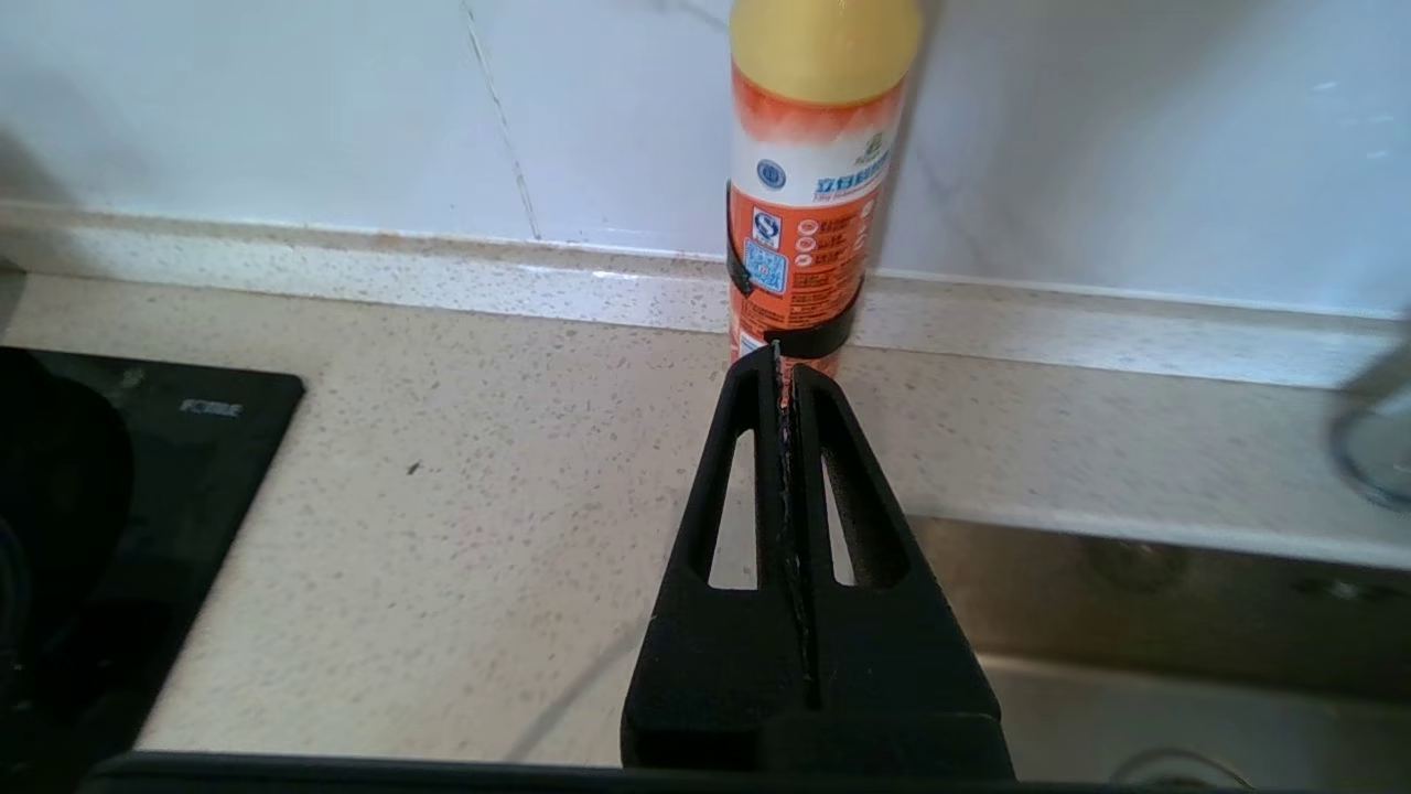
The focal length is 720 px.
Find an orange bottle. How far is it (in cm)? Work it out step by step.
Location: (810, 199)
Edge pixels: (728, 185), (883, 188)
Size in pixels = √((883 - 728)² + (188 - 185)²) = 155 px
Actual size ≈ 5.1 cm
Distance = focal length · actual size / size in pixels = 720 · 5.1 / 155 = 23.7 cm
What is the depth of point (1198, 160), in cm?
27.9
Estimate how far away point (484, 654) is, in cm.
29.8
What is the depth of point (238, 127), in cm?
32.2
